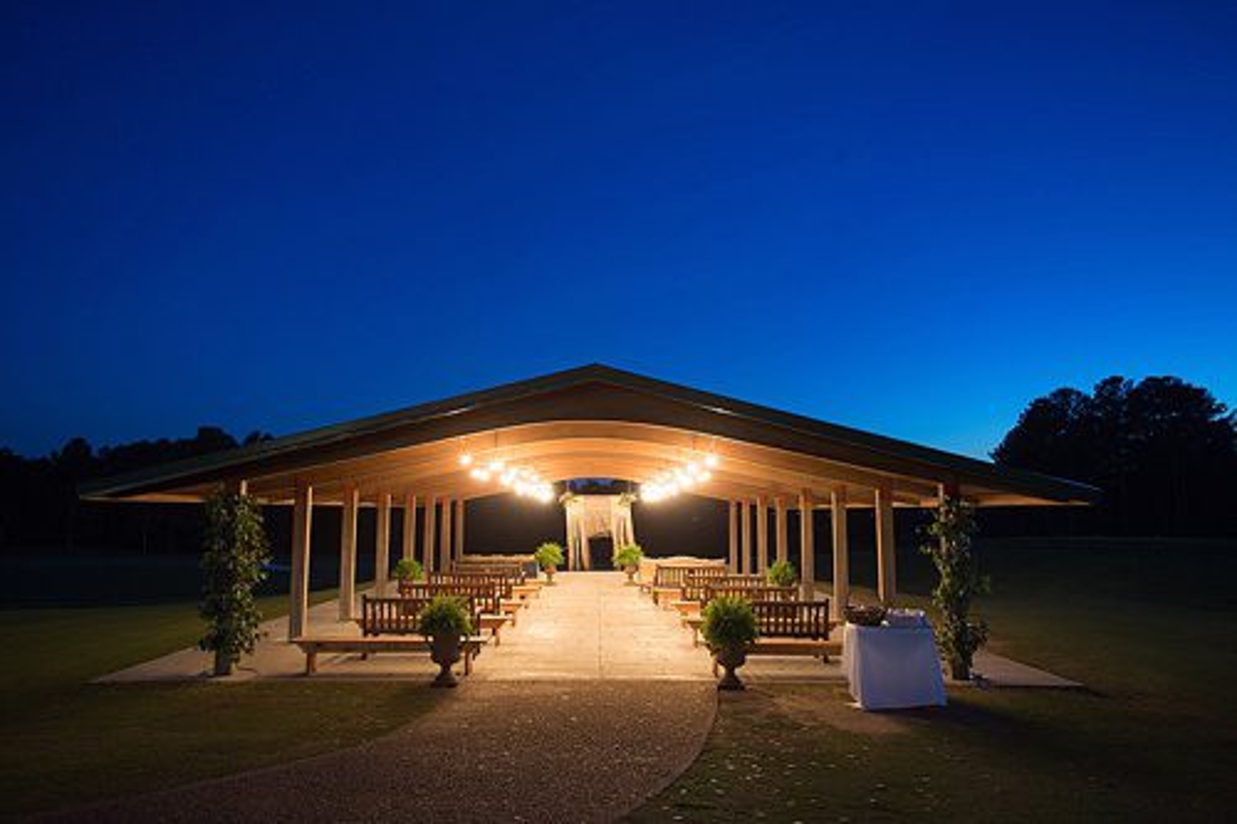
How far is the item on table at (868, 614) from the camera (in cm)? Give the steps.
Edges: (845, 614), (886, 615)
Physical span ~ 40.6 cm
Apparent span = sqrt((886 - 845)**2 + (615 - 614)**2) = 41 px
Focal length ~ 900 px
Depth = focal length * physical span / apparent span = 900 * 40.6 / 41 = 891.2 cm
